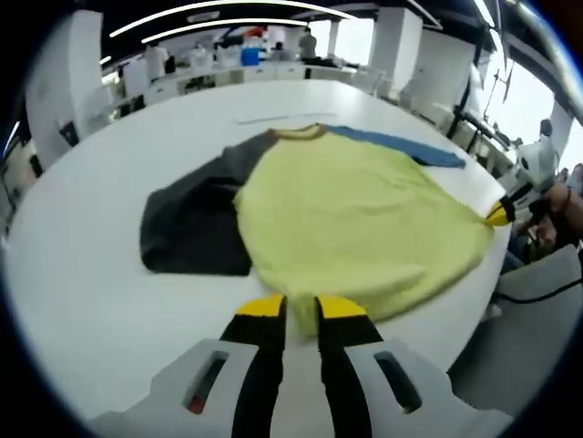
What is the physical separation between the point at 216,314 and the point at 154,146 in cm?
42.0

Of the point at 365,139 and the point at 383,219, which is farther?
the point at 365,139

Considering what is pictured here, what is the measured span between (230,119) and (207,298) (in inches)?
17.37

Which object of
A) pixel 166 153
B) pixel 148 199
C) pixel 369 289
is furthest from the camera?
pixel 166 153

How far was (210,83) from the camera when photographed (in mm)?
3577

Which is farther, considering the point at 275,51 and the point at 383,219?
the point at 275,51

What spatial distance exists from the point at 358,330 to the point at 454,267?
221 mm

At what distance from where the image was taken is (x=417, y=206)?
264 millimetres

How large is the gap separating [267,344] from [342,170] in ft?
0.93

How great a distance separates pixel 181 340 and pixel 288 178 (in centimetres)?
24.5

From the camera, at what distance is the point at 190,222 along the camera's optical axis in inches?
8.15

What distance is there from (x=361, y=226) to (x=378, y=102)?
0.80 metres

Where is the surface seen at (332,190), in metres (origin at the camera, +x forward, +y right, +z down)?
(0.269, 0.047, -0.034)

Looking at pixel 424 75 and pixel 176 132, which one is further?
pixel 424 75

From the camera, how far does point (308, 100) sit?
596 millimetres

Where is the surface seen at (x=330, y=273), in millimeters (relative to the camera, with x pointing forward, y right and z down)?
(184, 32, 58)

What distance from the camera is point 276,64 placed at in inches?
76.98

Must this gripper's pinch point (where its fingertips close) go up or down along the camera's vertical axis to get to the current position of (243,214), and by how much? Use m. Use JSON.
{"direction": "up", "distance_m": 0.050}

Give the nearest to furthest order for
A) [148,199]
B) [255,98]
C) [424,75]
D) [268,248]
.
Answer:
1. [268,248]
2. [148,199]
3. [255,98]
4. [424,75]

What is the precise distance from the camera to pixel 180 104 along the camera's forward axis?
59.0 cm

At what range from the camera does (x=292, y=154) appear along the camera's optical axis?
0.32 metres

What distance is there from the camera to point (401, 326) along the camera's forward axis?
14.8 cm

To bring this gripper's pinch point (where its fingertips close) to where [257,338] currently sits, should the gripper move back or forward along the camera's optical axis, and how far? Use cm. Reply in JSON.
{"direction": "back", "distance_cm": 5.7}

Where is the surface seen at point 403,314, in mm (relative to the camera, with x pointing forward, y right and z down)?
(156, 106, 101)

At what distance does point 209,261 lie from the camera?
18.1 cm

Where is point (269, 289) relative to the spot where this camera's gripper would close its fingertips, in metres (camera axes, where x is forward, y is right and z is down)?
(0.047, -0.025, 0.020)

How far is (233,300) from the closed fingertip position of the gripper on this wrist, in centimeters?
7.3
